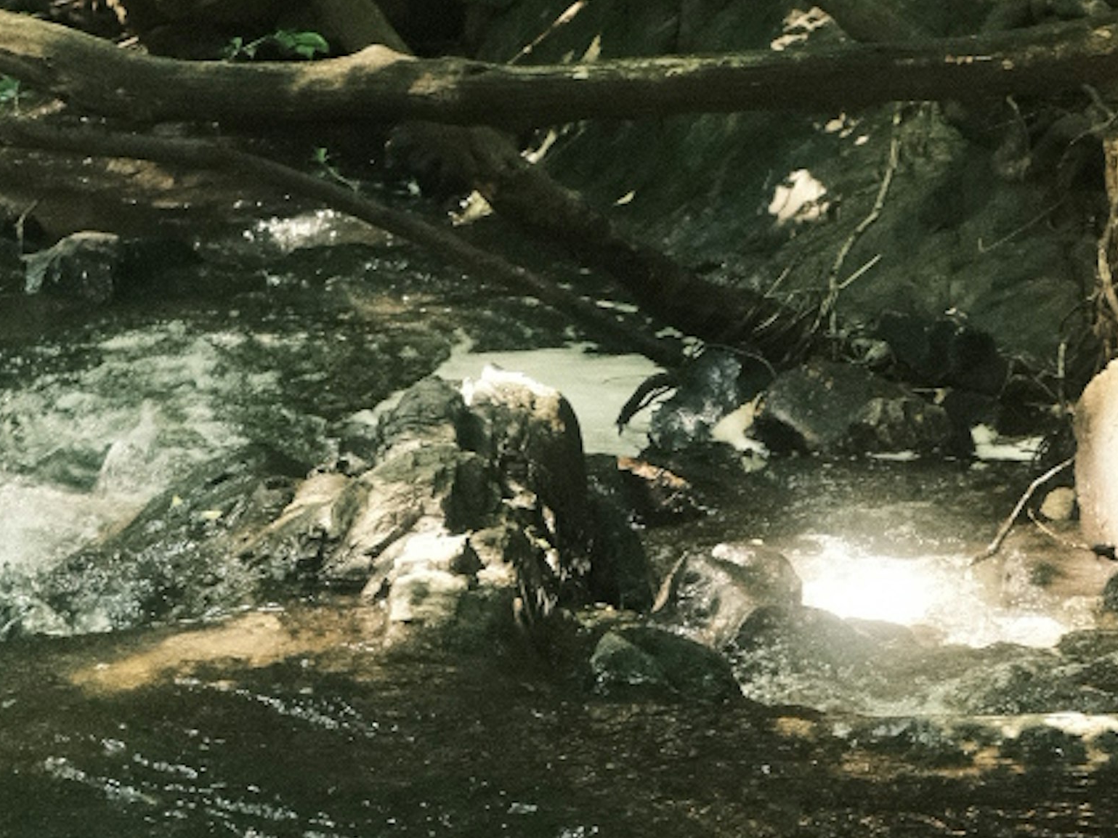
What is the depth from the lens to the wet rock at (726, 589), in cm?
760.5
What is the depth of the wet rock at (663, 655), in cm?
715.2
